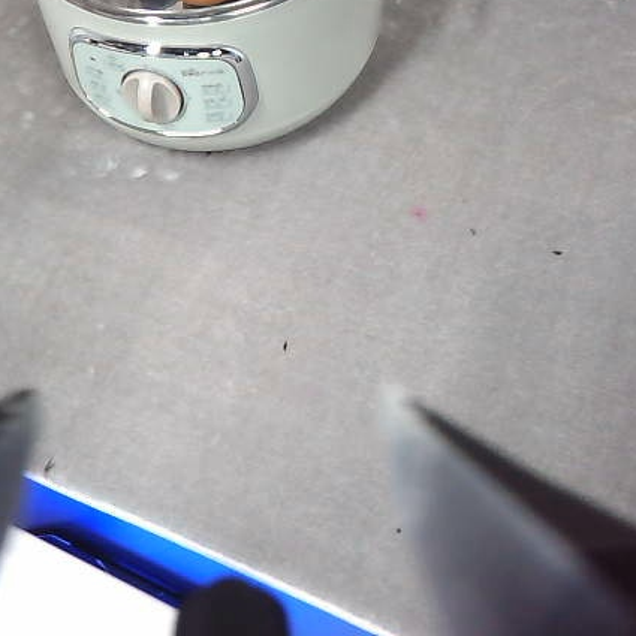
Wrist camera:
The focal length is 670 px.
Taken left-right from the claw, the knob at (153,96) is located 0.042 m to the left.
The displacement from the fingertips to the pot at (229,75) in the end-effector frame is 0.005 m to the right, 0.037 m up and 0.309 m forward.
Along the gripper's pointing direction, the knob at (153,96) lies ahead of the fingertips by 0.316 m.
